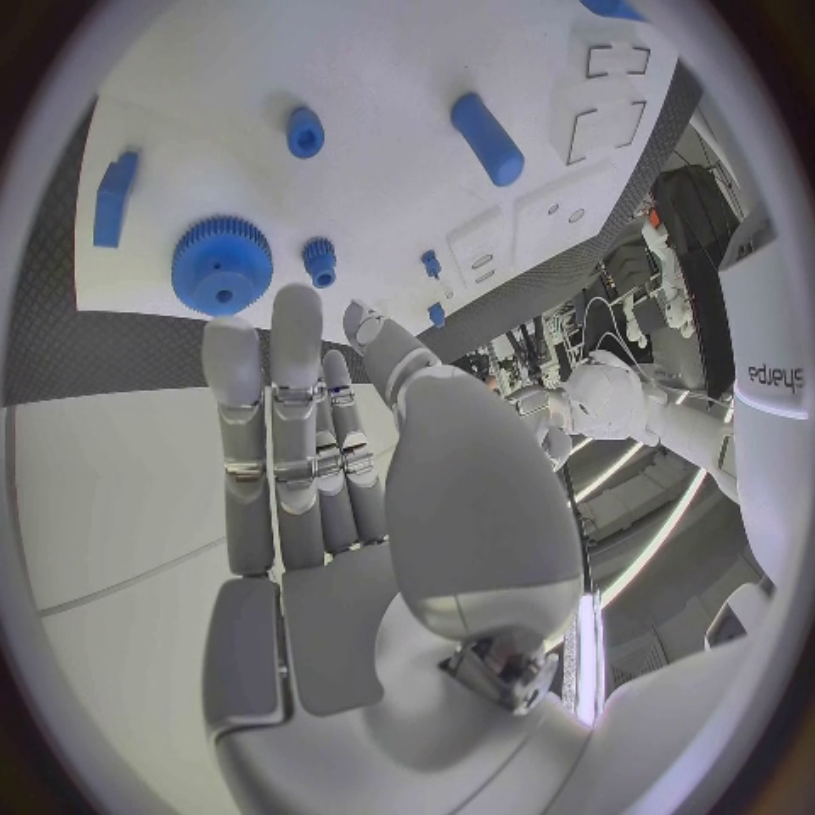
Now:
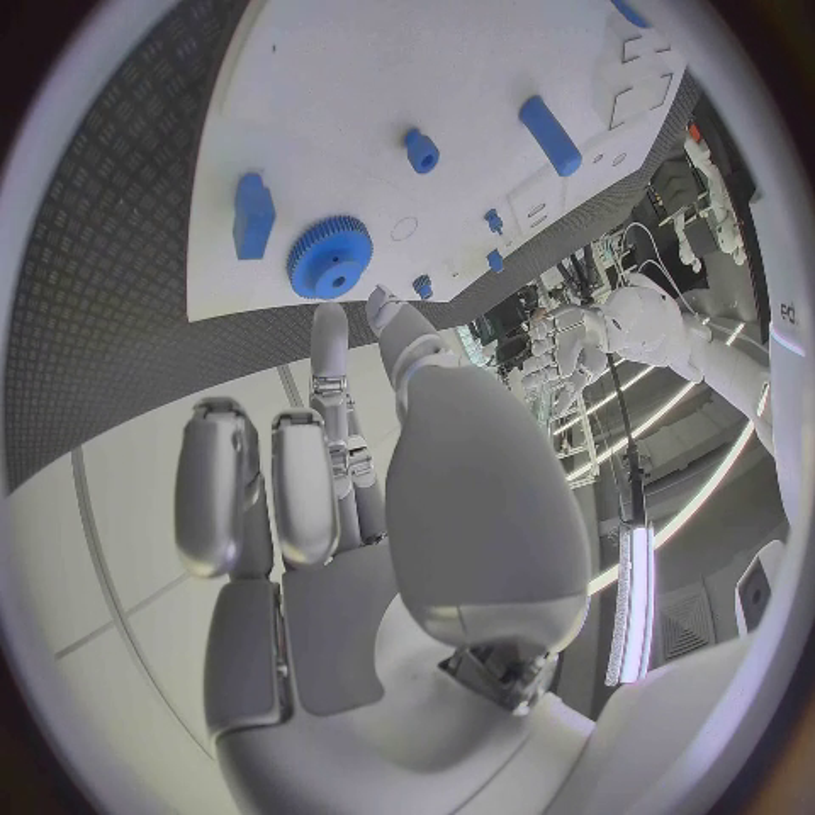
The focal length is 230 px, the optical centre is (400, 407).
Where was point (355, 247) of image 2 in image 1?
[246, 257]
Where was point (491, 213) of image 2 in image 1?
[429, 254]
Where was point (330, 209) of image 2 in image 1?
[217, 206]
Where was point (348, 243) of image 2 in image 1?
[237, 251]
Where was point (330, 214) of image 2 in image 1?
[218, 213]
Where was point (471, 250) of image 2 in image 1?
[408, 297]
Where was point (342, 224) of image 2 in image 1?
[232, 227]
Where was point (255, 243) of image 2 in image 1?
[108, 228]
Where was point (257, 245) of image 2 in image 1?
[110, 231]
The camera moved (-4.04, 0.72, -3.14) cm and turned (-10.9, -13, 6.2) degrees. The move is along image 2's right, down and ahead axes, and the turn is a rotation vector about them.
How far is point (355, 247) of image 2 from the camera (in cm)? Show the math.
Same point in image 1: (246, 257)
Lens distortion: too large to triangulate
Depth: about 13.2 cm
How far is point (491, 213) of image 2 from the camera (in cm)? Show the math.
Same point in image 1: (429, 254)
Lens distortion: too large to triangulate
Depth: about 18.3 cm
